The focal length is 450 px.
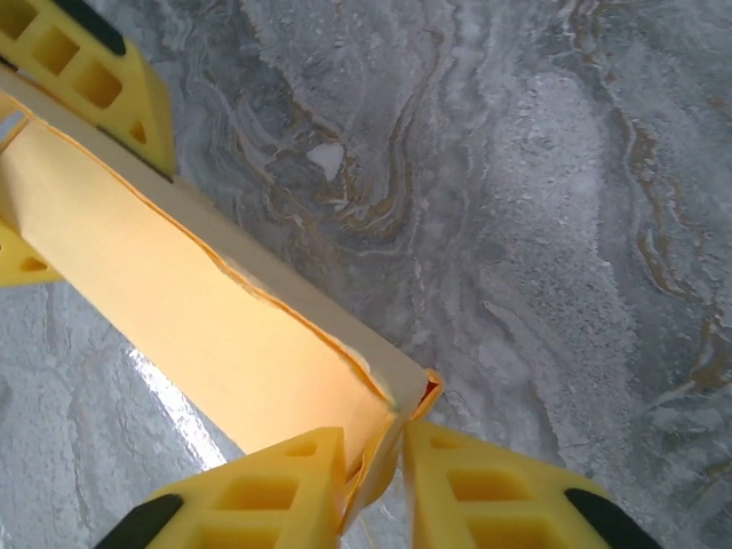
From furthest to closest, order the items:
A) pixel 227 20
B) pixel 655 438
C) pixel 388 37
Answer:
pixel 227 20
pixel 388 37
pixel 655 438

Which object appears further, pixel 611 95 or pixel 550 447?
pixel 611 95

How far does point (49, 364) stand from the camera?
230 millimetres

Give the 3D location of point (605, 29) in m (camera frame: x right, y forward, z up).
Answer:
(0.124, 0.229, 0.128)

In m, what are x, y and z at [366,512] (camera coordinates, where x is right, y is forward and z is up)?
(0.000, 0.190, -0.102)

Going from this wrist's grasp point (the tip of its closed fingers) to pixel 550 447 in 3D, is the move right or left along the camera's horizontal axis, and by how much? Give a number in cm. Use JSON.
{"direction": "right", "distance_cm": 7.6}

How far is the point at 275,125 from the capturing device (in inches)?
9.67

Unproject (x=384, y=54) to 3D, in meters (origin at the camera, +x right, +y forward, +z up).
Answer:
(0.010, 0.246, 0.122)

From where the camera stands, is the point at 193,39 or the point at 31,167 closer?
the point at 31,167

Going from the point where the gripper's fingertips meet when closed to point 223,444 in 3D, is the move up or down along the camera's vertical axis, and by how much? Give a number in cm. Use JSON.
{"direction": "down", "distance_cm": 4.3}

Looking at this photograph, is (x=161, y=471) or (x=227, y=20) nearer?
(x=161, y=471)

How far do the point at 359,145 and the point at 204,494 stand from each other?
19.8 cm

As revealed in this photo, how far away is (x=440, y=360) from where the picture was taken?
0.660ft

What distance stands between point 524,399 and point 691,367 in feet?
0.23

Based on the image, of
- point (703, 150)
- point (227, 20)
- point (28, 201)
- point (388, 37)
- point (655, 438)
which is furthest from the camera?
point (227, 20)

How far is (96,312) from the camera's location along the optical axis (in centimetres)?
23.4

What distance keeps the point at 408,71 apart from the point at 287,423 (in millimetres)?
206

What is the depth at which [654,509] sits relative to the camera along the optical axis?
0.573 feet

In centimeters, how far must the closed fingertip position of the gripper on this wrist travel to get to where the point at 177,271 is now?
6.3

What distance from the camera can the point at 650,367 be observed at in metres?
0.19

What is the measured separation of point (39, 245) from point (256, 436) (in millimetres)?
86

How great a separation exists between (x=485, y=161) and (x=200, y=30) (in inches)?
7.57

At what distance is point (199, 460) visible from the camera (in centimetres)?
20.7

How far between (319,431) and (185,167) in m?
0.21

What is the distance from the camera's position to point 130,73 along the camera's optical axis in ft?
0.43

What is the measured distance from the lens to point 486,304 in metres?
0.20

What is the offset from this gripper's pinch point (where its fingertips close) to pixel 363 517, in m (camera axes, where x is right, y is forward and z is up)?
(-0.003, 0.097, -0.068)
